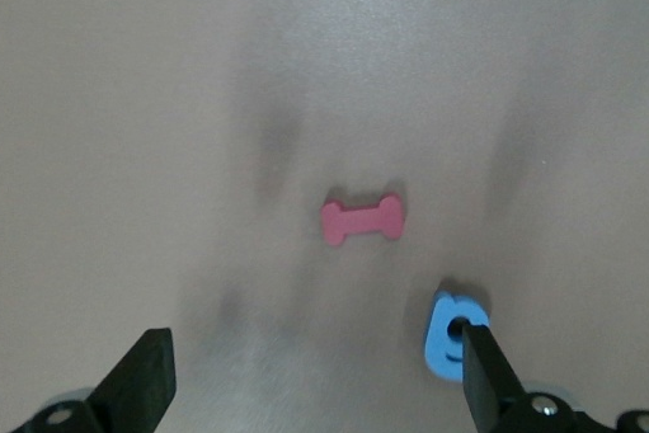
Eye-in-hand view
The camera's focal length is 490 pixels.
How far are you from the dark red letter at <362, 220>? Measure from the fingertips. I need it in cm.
4.9 cm
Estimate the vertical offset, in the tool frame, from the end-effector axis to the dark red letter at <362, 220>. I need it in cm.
up: 3.0 cm
